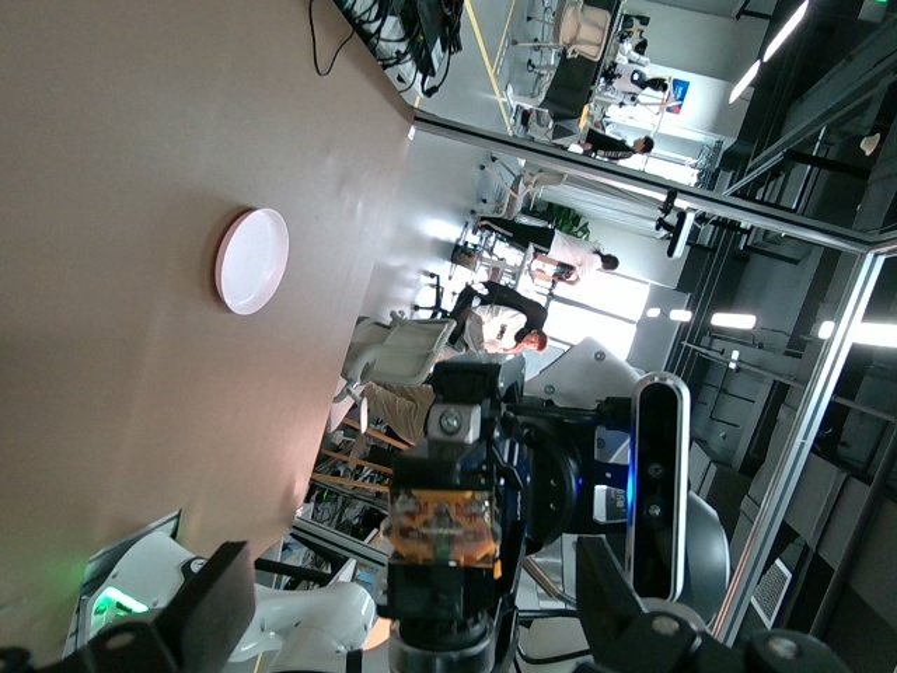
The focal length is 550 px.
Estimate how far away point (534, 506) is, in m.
0.29
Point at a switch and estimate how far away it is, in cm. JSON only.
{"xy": [444, 527], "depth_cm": 22.2}
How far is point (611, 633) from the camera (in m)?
0.11
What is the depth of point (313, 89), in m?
0.95
